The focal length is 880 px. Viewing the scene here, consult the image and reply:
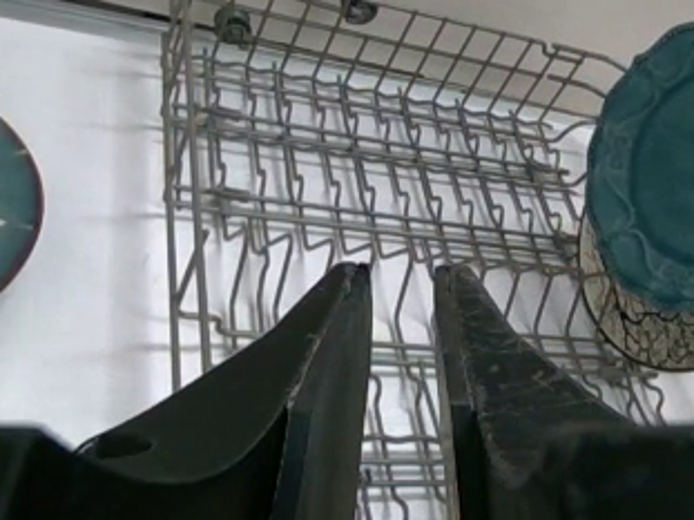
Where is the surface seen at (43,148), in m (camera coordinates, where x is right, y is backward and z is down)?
(-0.200, -0.595, -0.075)

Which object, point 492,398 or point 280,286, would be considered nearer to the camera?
point 492,398

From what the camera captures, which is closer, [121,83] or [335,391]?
[335,391]

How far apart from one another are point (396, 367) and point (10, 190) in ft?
0.858

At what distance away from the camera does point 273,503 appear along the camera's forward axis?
74 mm

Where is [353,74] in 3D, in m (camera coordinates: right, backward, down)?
(0.006, -0.767, -0.164)

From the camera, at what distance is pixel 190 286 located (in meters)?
0.567

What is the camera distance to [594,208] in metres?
0.629

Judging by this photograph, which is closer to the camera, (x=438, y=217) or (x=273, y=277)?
(x=273, y=277)

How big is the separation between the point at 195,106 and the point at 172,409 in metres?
0.537

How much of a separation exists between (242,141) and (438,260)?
173mm

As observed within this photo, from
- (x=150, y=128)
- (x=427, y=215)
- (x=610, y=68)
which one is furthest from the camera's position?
(x=610, y=68)

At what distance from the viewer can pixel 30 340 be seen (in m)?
0.505

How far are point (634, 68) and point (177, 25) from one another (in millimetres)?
354

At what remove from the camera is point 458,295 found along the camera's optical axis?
0.125 metres

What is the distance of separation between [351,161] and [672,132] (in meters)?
0.248

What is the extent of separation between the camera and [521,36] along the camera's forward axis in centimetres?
75.8

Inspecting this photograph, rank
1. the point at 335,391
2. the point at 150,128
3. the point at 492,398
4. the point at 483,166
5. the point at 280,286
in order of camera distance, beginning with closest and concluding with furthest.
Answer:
the point at 492,398 < the point at 335,391 < the point at 280,286 < the point at 150,128 < the point at 483,166

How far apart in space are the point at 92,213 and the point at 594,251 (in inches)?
14.64

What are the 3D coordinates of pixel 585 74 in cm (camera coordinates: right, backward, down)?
(23.7, -83.8, -18.4)

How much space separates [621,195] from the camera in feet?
2.014

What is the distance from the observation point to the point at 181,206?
0.600 m

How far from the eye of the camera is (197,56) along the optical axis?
703 millimetres
